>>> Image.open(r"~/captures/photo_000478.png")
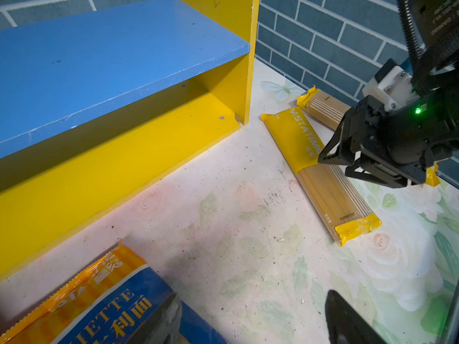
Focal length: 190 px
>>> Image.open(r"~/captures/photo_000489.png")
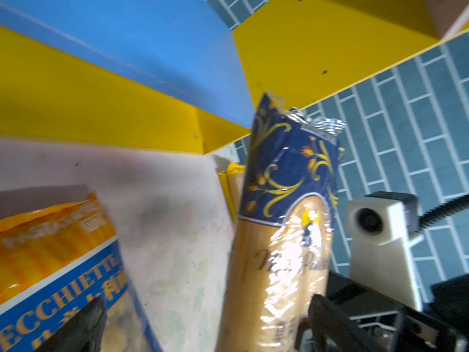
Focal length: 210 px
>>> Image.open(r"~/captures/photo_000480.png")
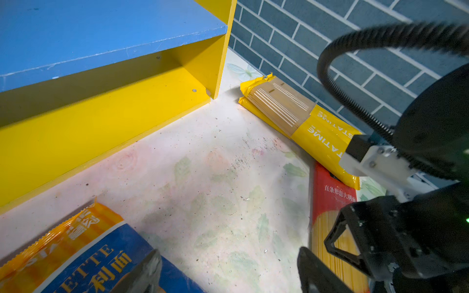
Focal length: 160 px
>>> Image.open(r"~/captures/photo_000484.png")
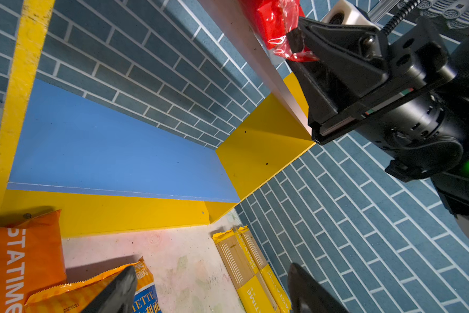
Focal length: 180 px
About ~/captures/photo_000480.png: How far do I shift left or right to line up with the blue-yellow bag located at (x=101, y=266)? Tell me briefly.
Close to 11.8 centimeters to the left.
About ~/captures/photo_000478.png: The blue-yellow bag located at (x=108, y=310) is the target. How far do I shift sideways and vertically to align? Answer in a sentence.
Shift 13.2 centimeters to the left and 8.8 centimeters down.
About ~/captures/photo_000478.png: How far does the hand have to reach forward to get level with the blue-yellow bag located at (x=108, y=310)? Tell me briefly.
Around 5.4 centimeters forward.
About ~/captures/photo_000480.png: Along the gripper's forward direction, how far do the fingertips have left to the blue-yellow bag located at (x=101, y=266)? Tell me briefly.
Looks like 3.7 centimeters.
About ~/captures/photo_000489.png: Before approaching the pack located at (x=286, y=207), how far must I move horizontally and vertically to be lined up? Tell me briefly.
Approximately 4.3 centimeters to the right and 2.9 centimeters up.
